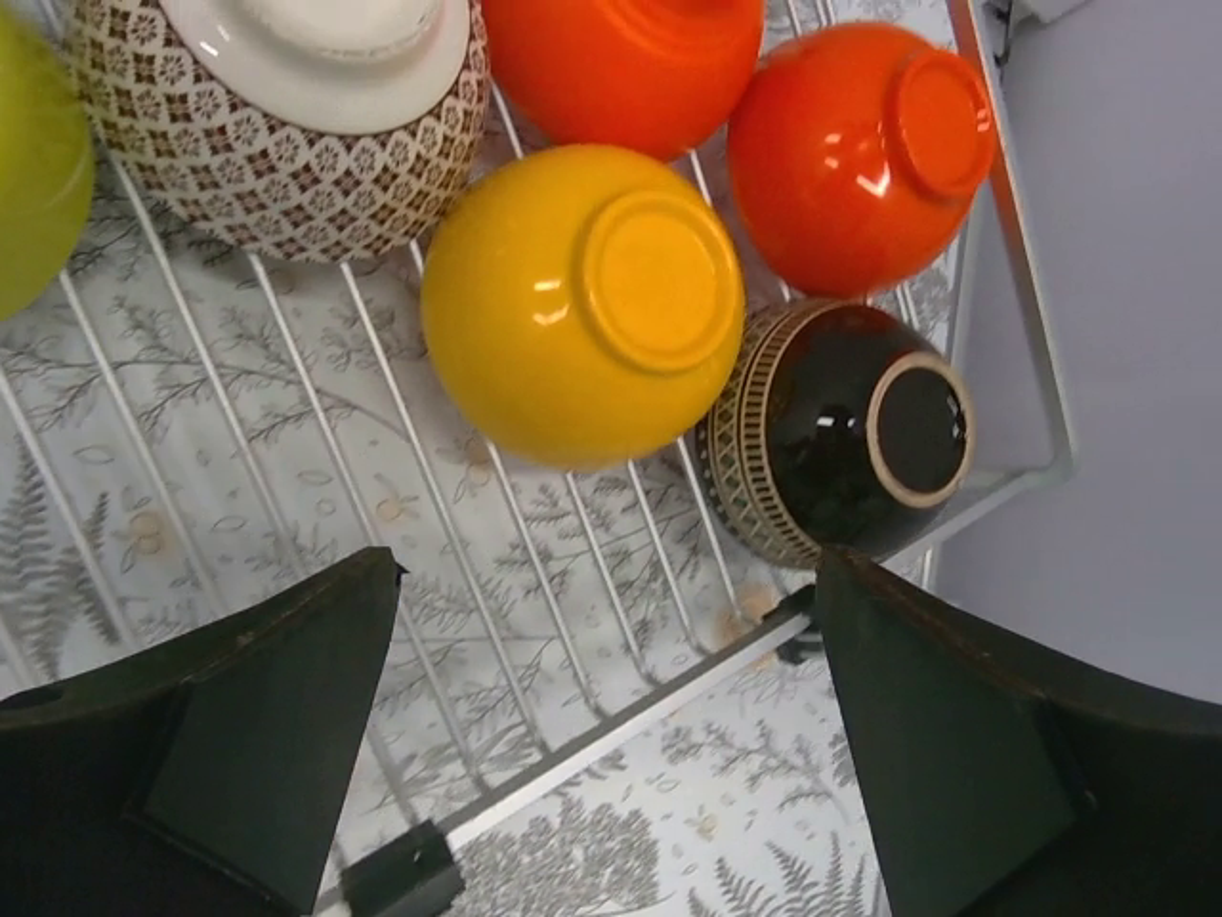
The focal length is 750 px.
[INFO] the yellow-orange bowl located at [583, 300] physical width: 9.6 cm
[INFO] the dish rack located at [503, 625] to the dark patterned bowl located at [837, 438] straight line: 14.8 cm
